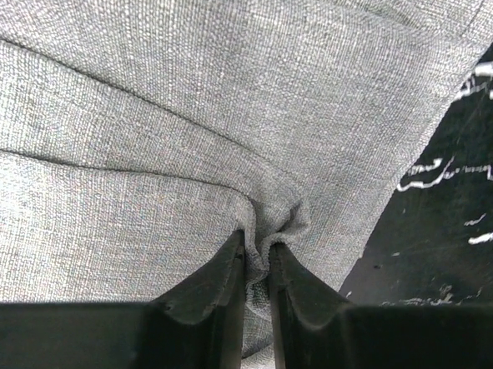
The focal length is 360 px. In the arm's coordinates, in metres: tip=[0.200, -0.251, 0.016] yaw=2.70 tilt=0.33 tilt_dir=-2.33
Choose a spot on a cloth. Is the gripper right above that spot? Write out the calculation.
Cloth: pixel (144, 122)
Where the gripper would land: (255, 235)
Error right in the image ≈ -0.037 m
Error up in the image ≈ 0.050 m
Image right, in the arm's axes = (cos(yaw), sin(yaw)) = (cos(2.70), sin(2.70)) = (-0.904, 0.427)
Image up, in the arm's axes = (-sin(yaw), cos(yaw)) = (-0.427, -0.904)
Move = error right × image right + error up × image up = -0.037 × (-0.904, 0.427) + 0.050 × (-0.427, -0.904) = (0.012, -0.061) m
New position = tip + move = (0.200, -0.251) + (0.012, -0.061) = (0.212, -0.312) m
Distance to move = √(0.012² + (-0.061)²) = 0.062 m
Lined up (within 0.02 m)? 0.062 ≥ 0.02, so no
